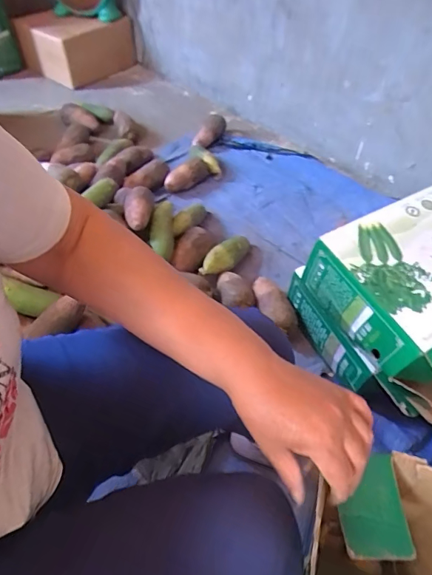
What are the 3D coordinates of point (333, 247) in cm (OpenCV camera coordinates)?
(20.8, -7.1, 77.6)

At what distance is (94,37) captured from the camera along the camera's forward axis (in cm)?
167.5

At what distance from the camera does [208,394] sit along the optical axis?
0.395 metres

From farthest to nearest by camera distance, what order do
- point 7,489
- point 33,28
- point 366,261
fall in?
point 33,28 > point 366,261 > point 7,489

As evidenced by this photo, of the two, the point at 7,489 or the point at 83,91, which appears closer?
the point at 7,489

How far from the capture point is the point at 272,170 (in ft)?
4.567

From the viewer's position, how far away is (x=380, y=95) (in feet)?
3.999

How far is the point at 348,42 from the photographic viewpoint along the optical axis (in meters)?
1.249

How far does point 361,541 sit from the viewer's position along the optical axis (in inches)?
15.65

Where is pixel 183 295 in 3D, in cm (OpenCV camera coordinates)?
(-2.8, 0.7, 37.6)

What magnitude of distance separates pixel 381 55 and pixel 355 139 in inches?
9.25

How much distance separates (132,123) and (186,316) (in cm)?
123.4

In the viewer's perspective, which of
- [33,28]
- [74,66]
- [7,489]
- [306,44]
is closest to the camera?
[7,489]

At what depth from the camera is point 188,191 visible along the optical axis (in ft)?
4.226

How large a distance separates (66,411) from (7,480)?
78 millimetres

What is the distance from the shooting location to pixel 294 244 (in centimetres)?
118.4

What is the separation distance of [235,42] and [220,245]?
2.814 ft

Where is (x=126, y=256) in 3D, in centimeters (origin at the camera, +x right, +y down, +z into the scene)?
(-7.7, -2.6, 37.8)

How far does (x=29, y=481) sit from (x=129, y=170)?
1.060 m

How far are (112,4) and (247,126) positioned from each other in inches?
25.87

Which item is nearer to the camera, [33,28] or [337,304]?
[337,304]

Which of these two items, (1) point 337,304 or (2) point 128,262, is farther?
(1) point 337,304

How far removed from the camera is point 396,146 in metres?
1.251
